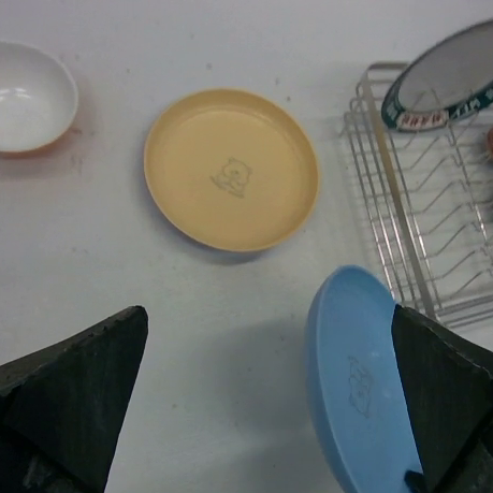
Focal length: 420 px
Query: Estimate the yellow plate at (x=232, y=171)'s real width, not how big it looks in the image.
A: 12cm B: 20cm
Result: B
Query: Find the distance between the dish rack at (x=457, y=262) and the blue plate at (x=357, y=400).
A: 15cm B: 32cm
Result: B
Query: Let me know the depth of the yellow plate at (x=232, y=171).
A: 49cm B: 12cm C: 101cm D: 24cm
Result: A
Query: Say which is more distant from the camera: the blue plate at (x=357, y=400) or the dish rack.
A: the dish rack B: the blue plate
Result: A
